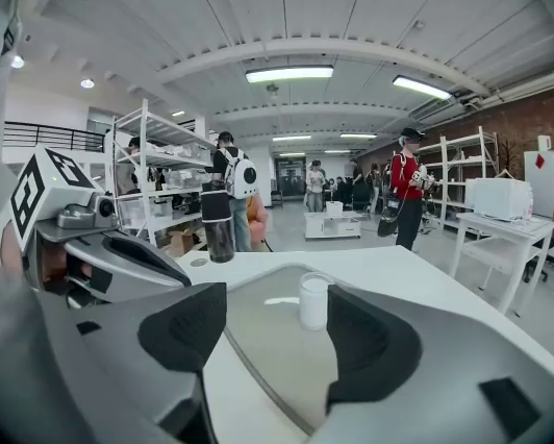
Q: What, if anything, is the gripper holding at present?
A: Nothing
Q: Am I right that the surface at 395,207 is closer to the camera than the spot located at 270,349, or not? True or false?
A: False
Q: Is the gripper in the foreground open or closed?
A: The gripper is open.
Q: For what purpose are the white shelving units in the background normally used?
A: Storing items
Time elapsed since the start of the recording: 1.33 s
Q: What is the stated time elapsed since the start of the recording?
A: 1.33 s
Q: Pick the nearer of the cup located at 315,301 and the surface at 142,181.
A: The cup located at 315,301
